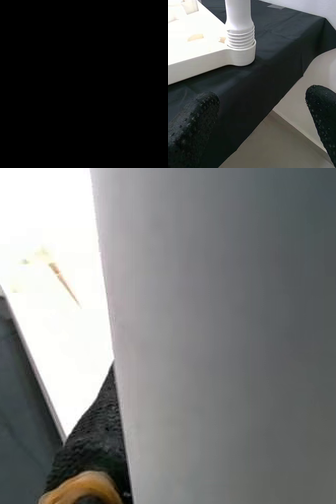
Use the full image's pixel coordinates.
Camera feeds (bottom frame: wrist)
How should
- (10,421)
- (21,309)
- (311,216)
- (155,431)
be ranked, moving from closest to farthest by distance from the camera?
(311,216), (155,431), (10,421), (21,309)

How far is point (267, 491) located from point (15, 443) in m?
0.251

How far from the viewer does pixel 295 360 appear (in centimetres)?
4.4

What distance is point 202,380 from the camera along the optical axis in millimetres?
49

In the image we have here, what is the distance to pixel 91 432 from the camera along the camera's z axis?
0.070 meters

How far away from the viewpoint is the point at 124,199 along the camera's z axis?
47 mm

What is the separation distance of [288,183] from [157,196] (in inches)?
0.55

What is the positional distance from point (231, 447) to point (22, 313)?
0.380m

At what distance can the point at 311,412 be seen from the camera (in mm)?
47

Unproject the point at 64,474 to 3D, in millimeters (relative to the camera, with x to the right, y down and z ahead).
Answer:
(-16, 21, 66)

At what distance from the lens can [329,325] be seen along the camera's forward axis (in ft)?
0.135

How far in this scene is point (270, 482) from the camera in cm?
5.3

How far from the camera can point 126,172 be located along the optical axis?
0.147 ft

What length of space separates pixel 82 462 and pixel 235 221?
0.149 feet

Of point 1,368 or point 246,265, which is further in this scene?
point 1,368

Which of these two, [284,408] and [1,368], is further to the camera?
[1,368]

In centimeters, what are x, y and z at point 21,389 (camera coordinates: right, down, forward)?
(-10.8, 4.0, 31.7)
